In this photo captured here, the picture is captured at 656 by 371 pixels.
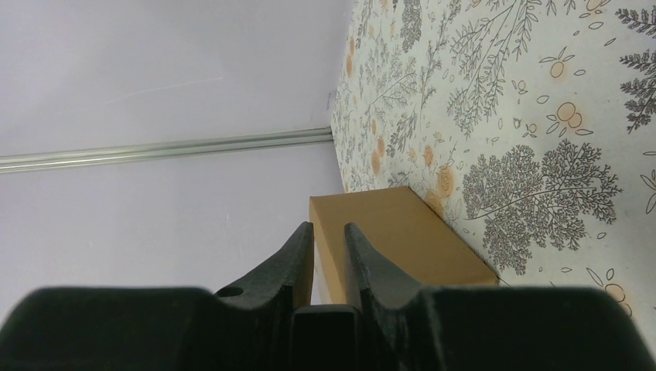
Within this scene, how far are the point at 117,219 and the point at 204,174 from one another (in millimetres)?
220

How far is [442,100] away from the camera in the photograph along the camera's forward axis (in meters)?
0.30

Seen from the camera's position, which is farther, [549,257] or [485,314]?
[549,257]

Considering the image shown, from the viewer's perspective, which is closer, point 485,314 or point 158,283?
point 485,314

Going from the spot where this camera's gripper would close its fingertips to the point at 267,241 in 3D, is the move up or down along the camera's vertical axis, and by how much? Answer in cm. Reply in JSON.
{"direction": "down", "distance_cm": 10.6}

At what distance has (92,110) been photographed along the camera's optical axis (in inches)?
26.94

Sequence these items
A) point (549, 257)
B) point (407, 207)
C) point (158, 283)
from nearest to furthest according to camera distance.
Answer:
point (549, 257), point (407, 207), point (158, 283)

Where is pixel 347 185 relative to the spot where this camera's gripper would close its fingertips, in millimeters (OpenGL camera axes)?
(36, 26, -574)

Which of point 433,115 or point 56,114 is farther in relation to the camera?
point 56,114

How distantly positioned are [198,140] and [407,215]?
672 mm

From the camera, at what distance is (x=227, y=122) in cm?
80.1

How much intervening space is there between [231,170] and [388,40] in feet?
1.86

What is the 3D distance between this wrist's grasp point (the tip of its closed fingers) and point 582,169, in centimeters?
13.9

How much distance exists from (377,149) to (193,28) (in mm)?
368

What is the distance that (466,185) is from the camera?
282 mm

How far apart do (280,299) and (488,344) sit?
46 mm

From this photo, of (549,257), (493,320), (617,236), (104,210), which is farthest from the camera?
(104,210)

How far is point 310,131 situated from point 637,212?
0.79m

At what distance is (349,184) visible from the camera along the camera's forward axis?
0.70 meters

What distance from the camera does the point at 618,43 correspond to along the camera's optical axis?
15.0 centimetres

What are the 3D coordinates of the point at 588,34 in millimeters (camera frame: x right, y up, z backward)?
(127, 77, -164)

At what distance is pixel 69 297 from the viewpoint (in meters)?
0.03

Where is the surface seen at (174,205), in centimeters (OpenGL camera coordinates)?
(-37.7, -4.0, -80.2)

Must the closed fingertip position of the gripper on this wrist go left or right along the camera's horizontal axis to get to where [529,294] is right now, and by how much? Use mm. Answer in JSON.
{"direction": "right", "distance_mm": 20}

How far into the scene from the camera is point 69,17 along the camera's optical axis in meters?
0.50

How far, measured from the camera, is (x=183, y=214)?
2.614ft

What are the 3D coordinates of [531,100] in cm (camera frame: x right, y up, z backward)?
(12.3, 5.5, -20.3)
